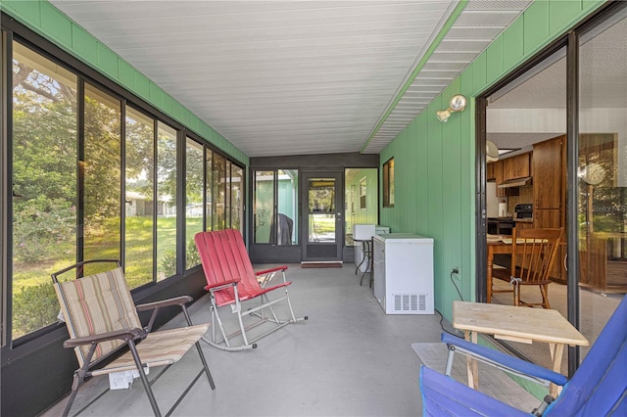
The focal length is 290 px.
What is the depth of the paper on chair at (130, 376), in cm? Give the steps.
Edge pixels: (108, 380), (149, 374)
Physical span ≈ 22.2 cm
Span in the image = √((149 − 108)² + (380 − 374)²) = 41 px
Depth = focal length × physical span / span in the image = 290 × 22.2 / 41 = 157.0 cm
